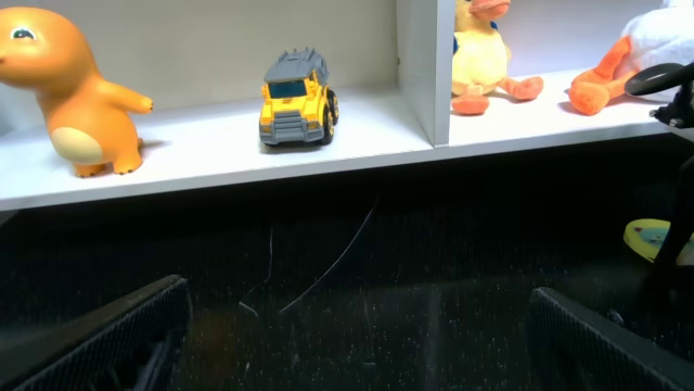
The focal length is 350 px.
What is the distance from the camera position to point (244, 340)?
0.268 m

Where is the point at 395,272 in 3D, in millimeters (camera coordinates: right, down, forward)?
(49, 66, 309)

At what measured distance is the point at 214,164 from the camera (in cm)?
31.8

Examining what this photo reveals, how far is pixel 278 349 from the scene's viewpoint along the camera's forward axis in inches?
10.18

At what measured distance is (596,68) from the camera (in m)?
0.319

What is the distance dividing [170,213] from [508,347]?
38.7cm

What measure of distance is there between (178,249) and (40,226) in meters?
0.223

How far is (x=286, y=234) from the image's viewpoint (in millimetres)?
373

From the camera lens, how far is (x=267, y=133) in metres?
0.310

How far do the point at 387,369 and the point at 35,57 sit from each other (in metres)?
0.341

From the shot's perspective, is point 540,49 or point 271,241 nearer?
point 271,241

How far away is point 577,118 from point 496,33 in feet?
0.365

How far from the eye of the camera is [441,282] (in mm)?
293

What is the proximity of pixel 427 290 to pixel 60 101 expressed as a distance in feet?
1.113

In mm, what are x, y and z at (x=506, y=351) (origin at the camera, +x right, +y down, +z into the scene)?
(113, 105, 236)

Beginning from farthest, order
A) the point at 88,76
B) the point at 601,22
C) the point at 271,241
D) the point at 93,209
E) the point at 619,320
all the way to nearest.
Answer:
the point at 93,209 → the point at 601,22 → the point at 271,241 → the point at 88,76 → the point at 619,320

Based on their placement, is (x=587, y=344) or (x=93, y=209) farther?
(x=93, y=209)

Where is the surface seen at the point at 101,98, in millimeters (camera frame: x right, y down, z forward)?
(-204, -84, 299)

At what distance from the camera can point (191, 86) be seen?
453mm

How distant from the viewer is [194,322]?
289 mm

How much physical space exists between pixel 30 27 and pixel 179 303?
29.0 cm

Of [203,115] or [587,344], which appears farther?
[203,115]

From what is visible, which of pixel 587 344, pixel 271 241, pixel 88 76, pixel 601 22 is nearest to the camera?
pixel 587 344
